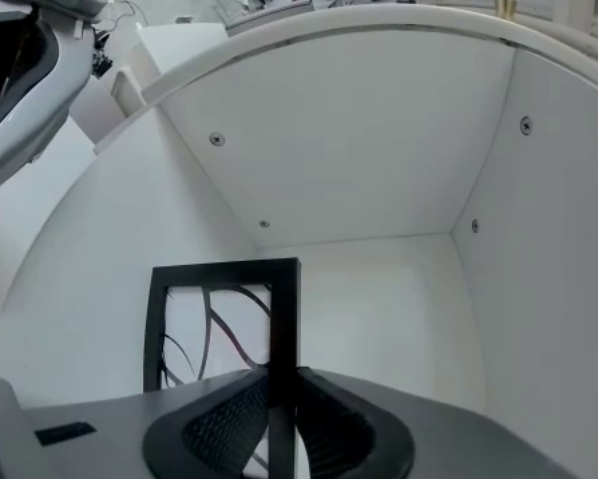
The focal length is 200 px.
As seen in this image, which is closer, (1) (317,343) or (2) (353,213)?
(1) (317,343)

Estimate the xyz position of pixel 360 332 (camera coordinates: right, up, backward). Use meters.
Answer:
(0.075, -0.109, -0.221)

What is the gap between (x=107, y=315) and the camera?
92mm

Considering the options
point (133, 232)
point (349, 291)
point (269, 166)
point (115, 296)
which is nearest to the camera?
point (115, 296)

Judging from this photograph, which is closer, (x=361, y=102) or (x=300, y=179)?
(x=361, y=102)

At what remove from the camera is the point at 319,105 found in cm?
15.9

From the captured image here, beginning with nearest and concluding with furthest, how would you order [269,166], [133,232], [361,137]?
[133,232] → [361,137] → [269,166]

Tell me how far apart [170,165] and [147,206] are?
0.049 metres

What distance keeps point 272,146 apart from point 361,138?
0.279ft

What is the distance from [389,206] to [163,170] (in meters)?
0.249

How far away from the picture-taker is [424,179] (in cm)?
20.9

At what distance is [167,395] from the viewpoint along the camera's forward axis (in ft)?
0.179

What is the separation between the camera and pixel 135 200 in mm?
126

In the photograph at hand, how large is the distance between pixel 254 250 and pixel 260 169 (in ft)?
0.487

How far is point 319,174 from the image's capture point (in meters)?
0.217

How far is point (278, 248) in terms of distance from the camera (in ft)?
1.073

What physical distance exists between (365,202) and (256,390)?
0.227 m

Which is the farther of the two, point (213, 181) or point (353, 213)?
point (353, 213)

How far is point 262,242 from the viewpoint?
32.1cm

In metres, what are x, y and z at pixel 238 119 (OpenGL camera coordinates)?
(-0.053, 0.111, -0.170)

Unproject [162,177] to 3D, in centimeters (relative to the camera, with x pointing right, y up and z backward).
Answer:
(-11.7, 5.7, -15.3)

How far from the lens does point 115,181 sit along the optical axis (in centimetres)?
11.0

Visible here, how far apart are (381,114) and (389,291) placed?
19.8 cm
